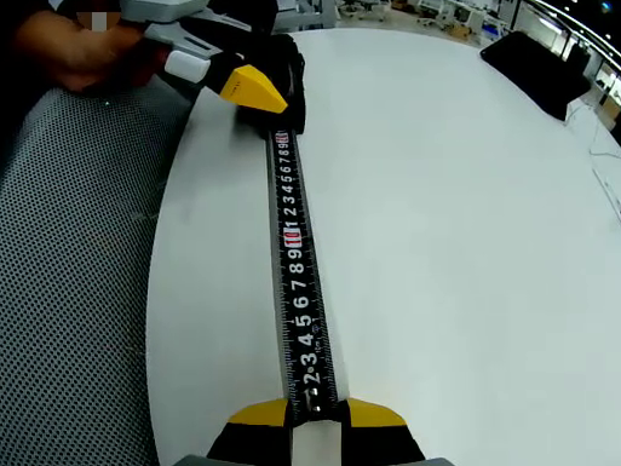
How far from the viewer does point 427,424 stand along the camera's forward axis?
100 mm

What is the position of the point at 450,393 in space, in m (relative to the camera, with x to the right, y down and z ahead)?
(0.080, 0.087, 0.107)

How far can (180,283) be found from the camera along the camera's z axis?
0.15m

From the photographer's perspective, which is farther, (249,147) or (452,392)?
(249,147)

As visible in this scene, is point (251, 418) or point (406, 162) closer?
point (251, 418)

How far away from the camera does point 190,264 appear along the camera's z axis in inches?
6.16

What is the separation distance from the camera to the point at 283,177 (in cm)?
16.9

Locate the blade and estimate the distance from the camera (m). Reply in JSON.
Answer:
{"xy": [294, 243], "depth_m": 0.141}

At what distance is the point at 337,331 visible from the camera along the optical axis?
5.16 inches

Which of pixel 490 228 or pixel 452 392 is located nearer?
pixel 452 392

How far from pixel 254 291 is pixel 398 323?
0.280ft

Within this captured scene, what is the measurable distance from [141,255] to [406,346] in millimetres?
210

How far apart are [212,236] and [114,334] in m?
0.10

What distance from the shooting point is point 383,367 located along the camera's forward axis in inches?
4.70

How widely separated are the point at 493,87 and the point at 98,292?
55.0cm

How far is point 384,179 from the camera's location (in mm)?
182

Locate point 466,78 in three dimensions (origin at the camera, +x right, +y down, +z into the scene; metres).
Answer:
(0.237, -0.256, 0.294)

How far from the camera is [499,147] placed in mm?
208
